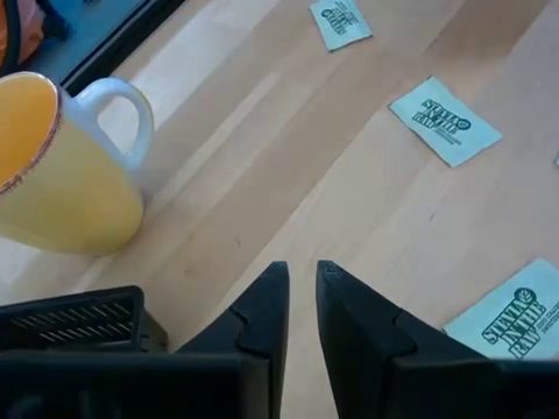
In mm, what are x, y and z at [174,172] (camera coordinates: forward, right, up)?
(278, -79, 27)

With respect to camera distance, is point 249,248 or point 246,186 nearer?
point 249,248

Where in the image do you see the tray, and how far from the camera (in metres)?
[54, 326], 0.209 metres

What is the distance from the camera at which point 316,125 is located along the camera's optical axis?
0.27 meters

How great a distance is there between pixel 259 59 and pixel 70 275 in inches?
8.73

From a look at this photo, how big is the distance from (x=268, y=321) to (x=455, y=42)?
275mm

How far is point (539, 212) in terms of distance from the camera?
0.682 ft

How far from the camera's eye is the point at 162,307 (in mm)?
232

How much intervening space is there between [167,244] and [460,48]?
0.24 meters

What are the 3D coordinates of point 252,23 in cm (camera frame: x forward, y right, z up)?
(33.3, -2.5, 16.4)

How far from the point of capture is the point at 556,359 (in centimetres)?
17.7

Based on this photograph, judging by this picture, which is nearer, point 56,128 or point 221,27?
point 56,128

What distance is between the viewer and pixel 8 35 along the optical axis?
1.74 metres

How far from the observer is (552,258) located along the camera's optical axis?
196 mm

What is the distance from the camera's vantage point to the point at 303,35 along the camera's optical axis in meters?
0.31

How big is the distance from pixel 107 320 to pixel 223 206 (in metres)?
0.10

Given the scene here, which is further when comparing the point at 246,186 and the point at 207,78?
the point at 207,78

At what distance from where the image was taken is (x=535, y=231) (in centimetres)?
20.4
